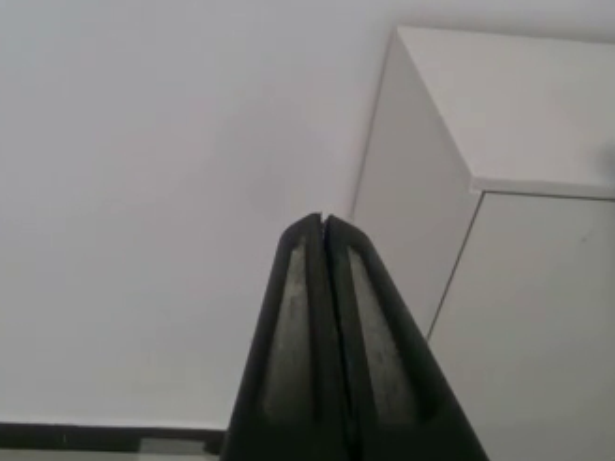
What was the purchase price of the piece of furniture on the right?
The price of that piece of furniture cannot be determined from the photo.
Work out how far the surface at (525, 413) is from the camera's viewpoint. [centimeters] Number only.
54.3
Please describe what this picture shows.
The picture shows a dark, closed two-fingered gripper in front of a plain pale wall, with a white cabinet-like piece of furniture on the right and a dark strip along the base of the wall.
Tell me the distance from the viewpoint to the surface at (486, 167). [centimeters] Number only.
39.3
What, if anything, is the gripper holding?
Nothing visible.
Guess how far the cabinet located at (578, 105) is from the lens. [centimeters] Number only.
49.5
